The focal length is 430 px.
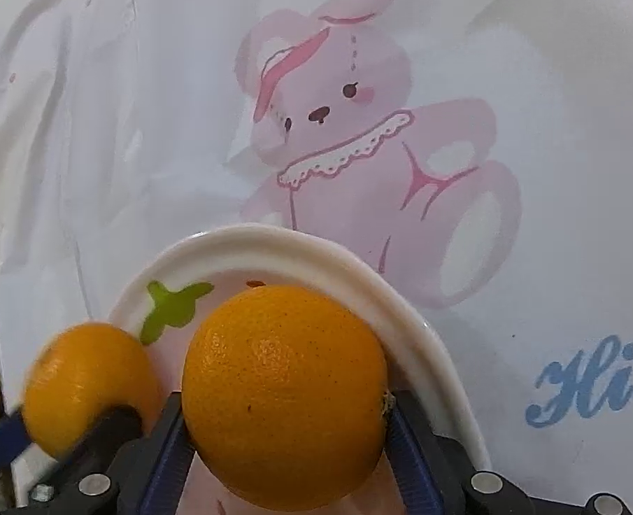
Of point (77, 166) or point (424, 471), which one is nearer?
point (424, 471)

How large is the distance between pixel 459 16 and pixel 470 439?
134 mm

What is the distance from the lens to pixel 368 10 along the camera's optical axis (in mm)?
152

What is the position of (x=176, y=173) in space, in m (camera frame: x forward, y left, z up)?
(0.196, 0.066, 0.041)

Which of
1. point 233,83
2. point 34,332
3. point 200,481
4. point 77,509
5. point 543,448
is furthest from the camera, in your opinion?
point 34,332

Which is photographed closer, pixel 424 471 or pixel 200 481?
pixel 424 471

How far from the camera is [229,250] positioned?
15.7 cm

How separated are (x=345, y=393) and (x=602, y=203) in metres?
0.083

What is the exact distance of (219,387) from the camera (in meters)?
0.095

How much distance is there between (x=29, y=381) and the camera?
5.61 inches

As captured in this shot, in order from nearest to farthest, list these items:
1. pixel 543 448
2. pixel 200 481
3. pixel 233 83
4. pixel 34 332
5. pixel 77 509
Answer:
pixel 77 509
pixel 543 448
pixel 200 481
pixel 233 83
pixel 34 332

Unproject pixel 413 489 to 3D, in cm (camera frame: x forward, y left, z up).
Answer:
(8.3, -2.2, -5.0)

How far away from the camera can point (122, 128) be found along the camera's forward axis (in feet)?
0.778

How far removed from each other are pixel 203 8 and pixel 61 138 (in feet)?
0.527

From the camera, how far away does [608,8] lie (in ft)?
0.307

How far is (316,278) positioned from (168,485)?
0.077 m

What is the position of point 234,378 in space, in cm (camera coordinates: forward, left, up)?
(9.5, 1.9, -2.8)

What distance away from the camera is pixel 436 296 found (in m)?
0.122

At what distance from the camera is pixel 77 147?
0.265 metres

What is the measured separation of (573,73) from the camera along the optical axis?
0.334 ft

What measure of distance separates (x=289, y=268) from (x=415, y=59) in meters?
0.085

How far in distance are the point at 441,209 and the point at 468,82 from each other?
0.043 metres
